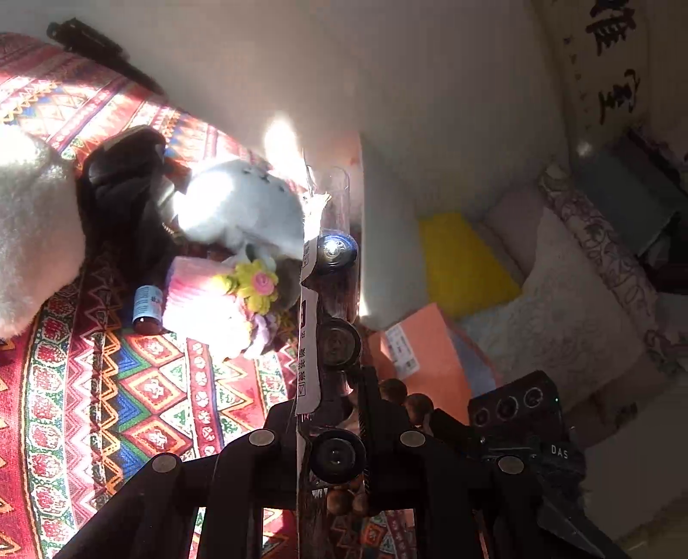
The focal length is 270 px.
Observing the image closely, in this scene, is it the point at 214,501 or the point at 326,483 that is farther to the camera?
the point at 326,483

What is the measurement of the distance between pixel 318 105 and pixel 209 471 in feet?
1.779

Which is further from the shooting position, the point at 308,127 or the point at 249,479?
the point at 308,127

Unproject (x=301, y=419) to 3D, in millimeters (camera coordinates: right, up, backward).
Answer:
(-14, -44, -82)

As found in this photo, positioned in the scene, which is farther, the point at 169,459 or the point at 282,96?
the point at 282,96

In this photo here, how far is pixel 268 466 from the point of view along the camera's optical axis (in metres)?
0.067

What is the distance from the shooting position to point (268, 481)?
0.206 ft

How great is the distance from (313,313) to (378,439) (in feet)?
0.173

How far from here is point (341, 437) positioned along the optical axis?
0.074m

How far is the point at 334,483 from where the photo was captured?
0.065 m

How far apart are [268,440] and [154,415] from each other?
0.572 feet

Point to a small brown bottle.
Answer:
(148, 308)

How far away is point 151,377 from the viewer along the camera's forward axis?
0.183 m

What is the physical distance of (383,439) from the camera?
0.077 metres

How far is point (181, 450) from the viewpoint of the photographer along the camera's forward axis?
164mm

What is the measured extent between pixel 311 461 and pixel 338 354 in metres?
0.044

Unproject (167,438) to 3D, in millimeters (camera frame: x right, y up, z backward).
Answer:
(-145, -126, -162)

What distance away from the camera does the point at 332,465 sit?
6.9cm
